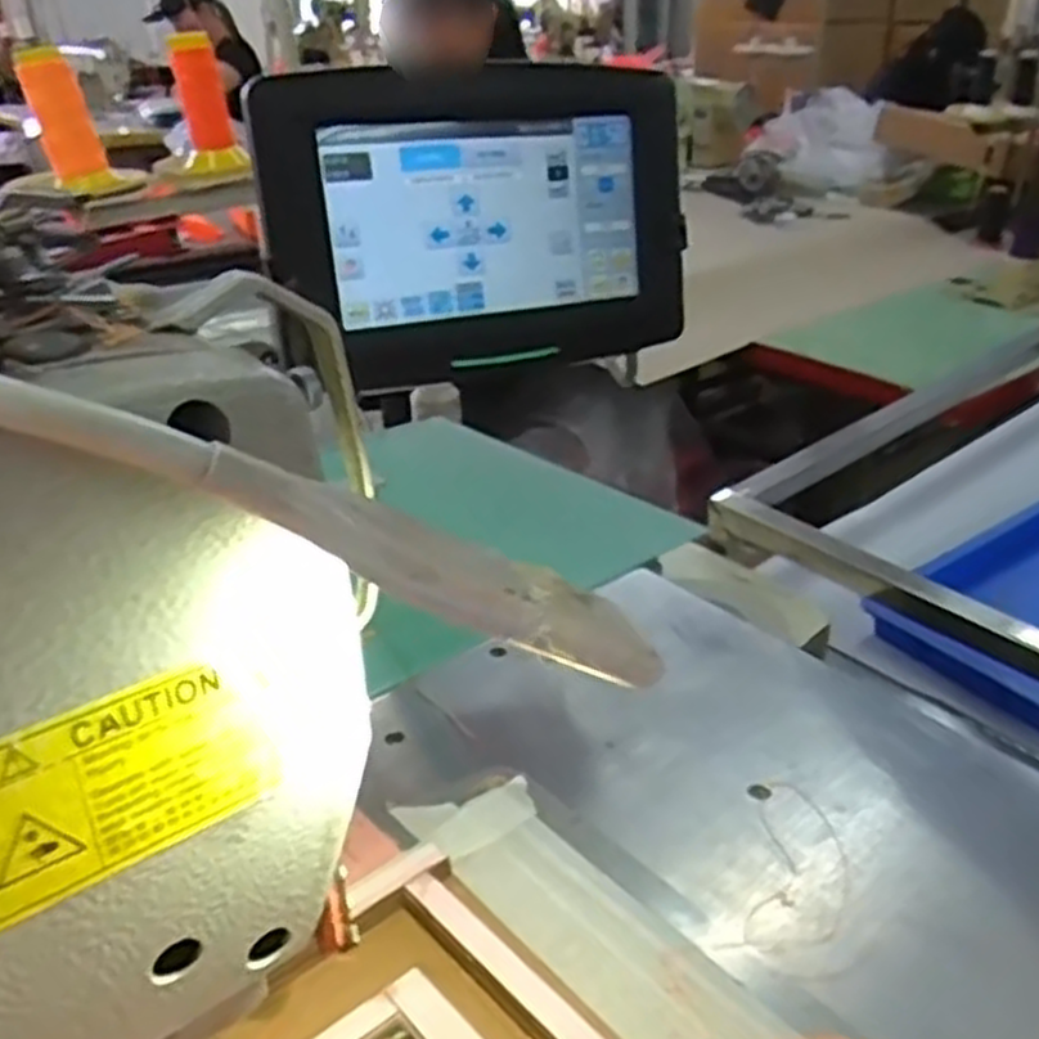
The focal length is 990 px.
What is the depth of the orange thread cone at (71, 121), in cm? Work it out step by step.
Opposite edges: (14, 52), (110, 194)
True size ≈ 14.9 cm
Apparent size = sqrt((110 - 14)^2 + (194 - 52)^2) = 171 px
Distance = focal length * true size / apparent size = 990 * 14.9 / 171 = 86.3 cm
